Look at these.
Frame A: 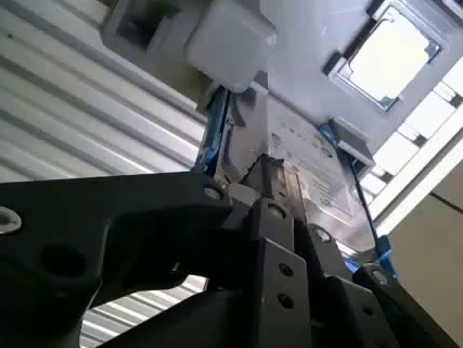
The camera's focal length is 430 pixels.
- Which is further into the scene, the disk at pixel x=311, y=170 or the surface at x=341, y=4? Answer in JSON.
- {"result": "surface at x=341, y=4"}
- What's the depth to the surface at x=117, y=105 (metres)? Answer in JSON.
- {"result_m": 0.341}
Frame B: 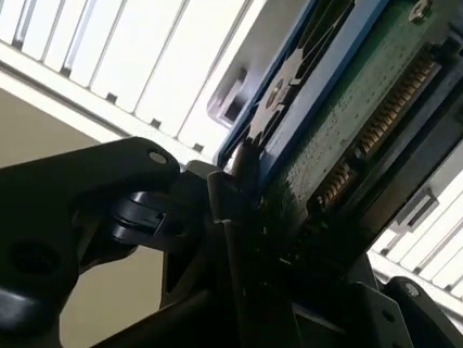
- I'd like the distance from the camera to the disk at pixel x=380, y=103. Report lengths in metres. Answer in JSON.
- {"result_m": 0.095}
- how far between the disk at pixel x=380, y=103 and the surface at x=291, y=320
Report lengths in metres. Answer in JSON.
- {"result_m": 0.051}
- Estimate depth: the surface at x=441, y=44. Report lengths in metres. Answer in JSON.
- {"result_m": 0.087}
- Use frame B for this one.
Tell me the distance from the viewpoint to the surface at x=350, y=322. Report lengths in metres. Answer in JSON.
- {"result_m": 0.096}
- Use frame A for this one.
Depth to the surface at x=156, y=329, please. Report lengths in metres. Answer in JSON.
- {"result_m": 0.074}
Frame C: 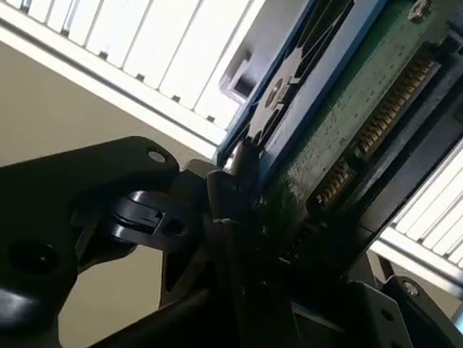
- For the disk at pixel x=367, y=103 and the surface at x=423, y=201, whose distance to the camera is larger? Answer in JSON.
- {"result": "surface at x=423, y=201"}
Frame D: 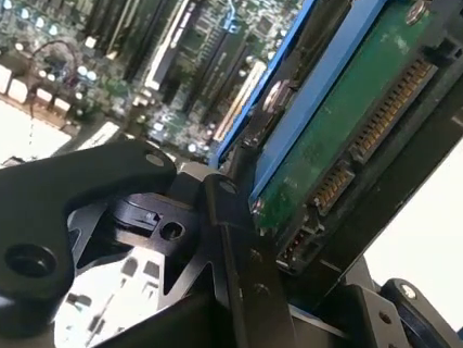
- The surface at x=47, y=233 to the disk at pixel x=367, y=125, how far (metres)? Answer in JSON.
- {"result_m": 0.071}
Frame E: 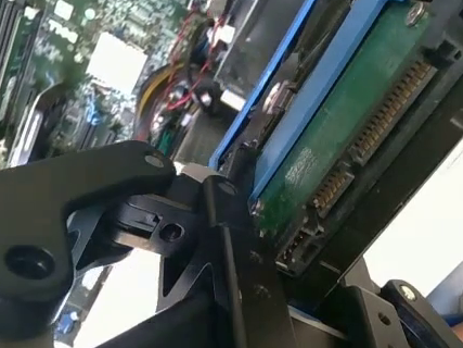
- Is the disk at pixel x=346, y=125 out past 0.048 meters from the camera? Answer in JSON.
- {"result": true}
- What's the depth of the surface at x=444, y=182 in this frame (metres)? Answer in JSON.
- {"result_m": 0.480}
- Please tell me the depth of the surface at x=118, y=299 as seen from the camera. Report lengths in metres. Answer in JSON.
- {"result_m": 0.468}
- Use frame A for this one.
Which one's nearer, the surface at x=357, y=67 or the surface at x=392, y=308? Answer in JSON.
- {"result": "surface at x=392, y=308"}
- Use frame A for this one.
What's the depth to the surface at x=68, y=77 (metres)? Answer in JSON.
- {"result_m": 0.334}
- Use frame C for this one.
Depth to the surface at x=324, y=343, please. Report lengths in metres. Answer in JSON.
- {"result_m": 0.090}
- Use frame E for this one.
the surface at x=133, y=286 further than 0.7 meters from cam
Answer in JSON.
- {"result": false}
